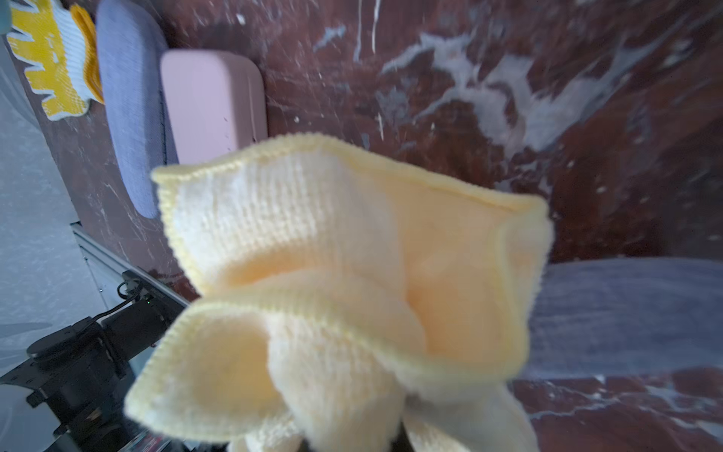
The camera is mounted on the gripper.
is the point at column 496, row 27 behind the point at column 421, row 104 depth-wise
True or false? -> false
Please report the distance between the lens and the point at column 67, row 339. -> 29.4 cm
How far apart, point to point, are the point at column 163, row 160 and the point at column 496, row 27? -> 24.8 cm
